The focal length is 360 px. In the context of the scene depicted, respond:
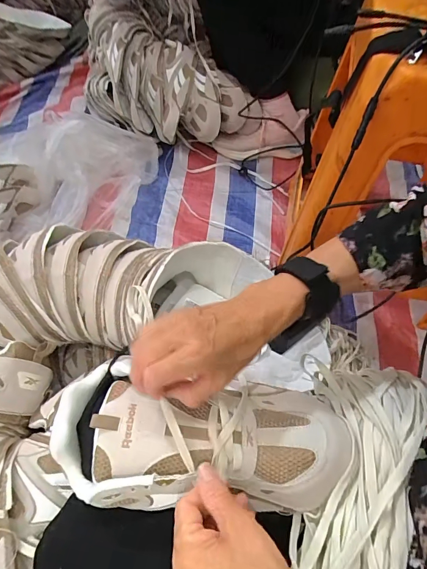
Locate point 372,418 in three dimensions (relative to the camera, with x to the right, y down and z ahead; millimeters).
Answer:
(142, 119, 321)

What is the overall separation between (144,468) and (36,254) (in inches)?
12.39

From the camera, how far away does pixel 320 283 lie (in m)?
0.307

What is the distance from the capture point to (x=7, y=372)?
16.82 inches

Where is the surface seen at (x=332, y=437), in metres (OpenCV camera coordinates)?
(0.102, 0.132, 0.309)

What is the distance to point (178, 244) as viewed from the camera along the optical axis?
0.855 meters

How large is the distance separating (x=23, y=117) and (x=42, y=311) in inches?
32.27

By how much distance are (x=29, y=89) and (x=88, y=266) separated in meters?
0.877

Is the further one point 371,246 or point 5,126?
point 5,126

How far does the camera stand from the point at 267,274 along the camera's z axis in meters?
0.508

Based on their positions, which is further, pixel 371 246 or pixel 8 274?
pixel 8 274

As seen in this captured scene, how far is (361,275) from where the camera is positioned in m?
0.317

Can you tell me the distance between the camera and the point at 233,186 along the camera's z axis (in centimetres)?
93.7

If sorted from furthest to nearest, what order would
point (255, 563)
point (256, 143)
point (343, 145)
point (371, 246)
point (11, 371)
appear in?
1. point (256, 143)
2. point (343, 145)
3. point (11, 371)
4. point (371, 246)
5. point (255, 563)

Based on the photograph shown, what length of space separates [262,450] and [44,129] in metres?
0.940

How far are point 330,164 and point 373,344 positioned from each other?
15.47 inches

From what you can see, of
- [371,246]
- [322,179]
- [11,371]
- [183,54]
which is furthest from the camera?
[183,54]

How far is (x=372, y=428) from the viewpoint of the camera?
31.8cm

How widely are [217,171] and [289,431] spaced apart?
763 mm

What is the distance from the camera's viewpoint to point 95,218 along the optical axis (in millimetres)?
860

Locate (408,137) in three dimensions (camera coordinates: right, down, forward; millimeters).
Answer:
(240, -180, 448)

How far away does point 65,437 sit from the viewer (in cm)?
33.2

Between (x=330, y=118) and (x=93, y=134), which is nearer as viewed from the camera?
(x=330, y=118)
